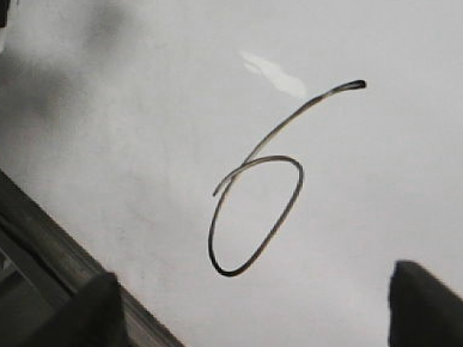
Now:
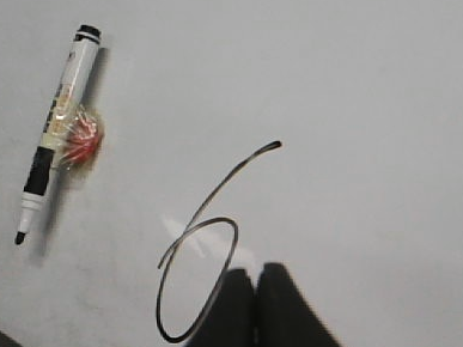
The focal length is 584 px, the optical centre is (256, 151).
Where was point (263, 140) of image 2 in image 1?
[344, 76]
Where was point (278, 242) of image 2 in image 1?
[348, 198]
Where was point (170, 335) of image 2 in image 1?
[223, 268]
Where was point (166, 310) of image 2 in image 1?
[220, 242]
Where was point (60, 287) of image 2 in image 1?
[111, 190]
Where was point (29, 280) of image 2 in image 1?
[80, 175]
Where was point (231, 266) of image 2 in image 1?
[292, 212]
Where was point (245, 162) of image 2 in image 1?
[320, 98]
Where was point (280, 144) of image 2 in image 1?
[365, 84]
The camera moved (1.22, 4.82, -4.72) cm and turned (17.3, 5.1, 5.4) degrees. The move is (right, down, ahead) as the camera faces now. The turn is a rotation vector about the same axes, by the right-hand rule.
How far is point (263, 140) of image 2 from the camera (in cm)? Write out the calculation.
In image 1: (344, 76)
Lens distortion: small
With the camera's turn undone = (344, 76) rotated by (-17.3, -5.1, -5.4) degrees = (292, 248)
Parallax in y = 248 - 140 = 108 px
Pixels from centre = 248 - 151 = 97 px
Depth = (focal length * move down - pixels from centre * move ahead) / parallax = (584 * 4.82 - 97 * (-4.72)) / 108 = (2814.88 - (-457.84)) / 108 = 3272.72 / 108 = 30.3 cm
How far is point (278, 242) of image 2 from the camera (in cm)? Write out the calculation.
In image 1: (348, 198)
Lens distortion: small
With the camera's turn undone = (348, 198) rotated by (-17.3, -5.1, -5.4) degrees = (313, 377)
Parallax in y = 377 - 242 = 135 px
Pixels from centre = 377 - 151 = 226 px
Depth = (focal length * move down - pixels from centre * move ahead) / parallax = (584 * 4.82 - 226 * (-4.72)) / 135 = (2814.88 - (-1066.72)) / 135 = 3881.6 / 135 = 28.8 cm
